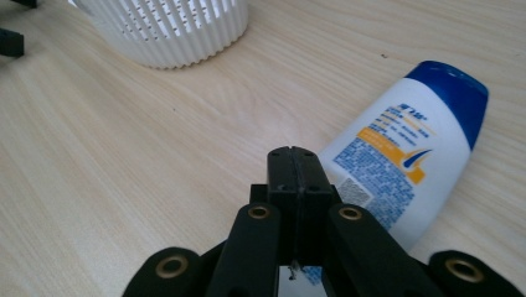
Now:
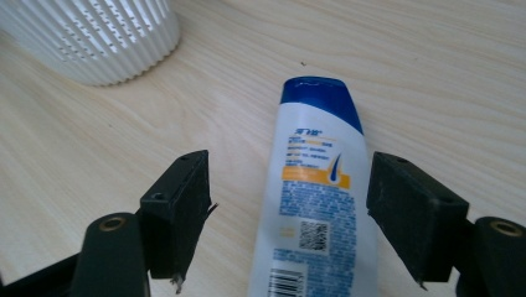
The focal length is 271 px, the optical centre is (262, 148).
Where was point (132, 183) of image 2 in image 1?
[199, 171]
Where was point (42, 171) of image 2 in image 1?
[104, 152]
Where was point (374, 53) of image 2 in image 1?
[465, 48]
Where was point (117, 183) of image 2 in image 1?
[182, 170]
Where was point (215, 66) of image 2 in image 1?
[285, 54]
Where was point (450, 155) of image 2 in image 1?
out of view
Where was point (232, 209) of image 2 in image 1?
hidden
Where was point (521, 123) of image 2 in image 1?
out of view
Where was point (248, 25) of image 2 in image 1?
[320, 15]
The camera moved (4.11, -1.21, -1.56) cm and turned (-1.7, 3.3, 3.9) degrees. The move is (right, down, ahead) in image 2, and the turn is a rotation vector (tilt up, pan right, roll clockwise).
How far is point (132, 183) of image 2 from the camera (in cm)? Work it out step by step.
In image 1: (199, 171)
Lens distortion: small
Without the rotation = (199, 171) rotated by (1.7, -3.3, -3.9) degrees = (184, 168)
Parallax in x = 184 - 132 = 52 px
Pixels from centre = 184 - 262 = -78 px
Depth = (focal length × move right - pixels from centre × move ahead) / parallax = (271 × 4.11 - (-78) × (-1.56)) / 52 = (1113.81 - 121.68) / 52 = 992.13 / 52 = 19.1 cm
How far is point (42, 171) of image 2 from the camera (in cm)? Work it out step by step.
In image 1: (104, 152)
Lens distortion: small
Without the rotation = (104, 152) rotated by (1.7, -3.3, -3.9) degrees = (83, 156)
Parallax in x = 83 - 42 = 41 px
Pixels from centre = 83 - 262 = -179 px
Depth = (focal length × move right - pixels from centre × move ahead) / parallax = (271 × 4.11 - (-179) × (-1.56)) / 41 = (1113.81 - 279.24) / 41 = 834.57 / 41 = 20.4 cm
